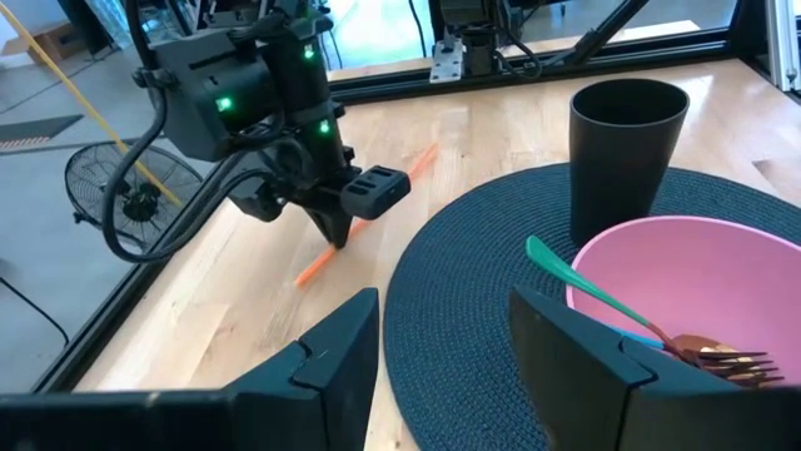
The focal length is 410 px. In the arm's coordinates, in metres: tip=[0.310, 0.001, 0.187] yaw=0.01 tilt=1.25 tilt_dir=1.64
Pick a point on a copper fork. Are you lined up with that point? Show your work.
Copper fork: at (719, 357)
Spot straight below the gripper: below the image
Gap right in the image ≈ 0.164 m
Gap up in the image ≈ 0.074 m
Image right, in the arm's axes = (cos(yaw), sin(yaw)) = (cos(0.01), sin(0.01)) = (1.000, 0.010)
Image up, in the arm's axes = (-sin(yaw), cos(yaw)) = (-0.010, 1.000)
Move = gap right × image right + gap up × image up = 0.164 × (1.000, 0.010) + 0.074 × (-0.010, 1.000) = (0.163, 0.076) m
Target = tip + move = (0.310, 0.001) + (0.163, 0.076) = (0.473, 0.077) m
Length of the move = √(0.163² + 0.076²) = 0.180 m
Lined up (within 0.02 m)? 0.180 ≥ 0.02, so no
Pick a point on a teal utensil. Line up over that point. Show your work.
Teal utensil: at (570, 273)
Spot straight below the gripper: below the image
Gap right in the image ≈ 0.076 m
Gap up in the image ≈ 0.105 m
Image right, in the arm's axes = (cos(yaw), sin(yaw)) = (cos(0.01), sin(0.01)) = (1.000, 0.010)
Image up, in the arm's axes = (-sin(yaw), cos(yaw)) = (-0.010, 1.000)
Move = gap right × image right + gap up × image up = 0.076 × (1.000, 0.010) + 0.105 × (-0.010, 1.000) = (0.075, 0.106) m
Target = tip + move = (0.310, 0.001) + (0.075, 0.106) = (0.385, 0.107) m
Length of the move = √(0.075² + 0.106²) = 0.130 m
Already lined up (within 0.02 m)? 0.130 ≥ 0.02, so no
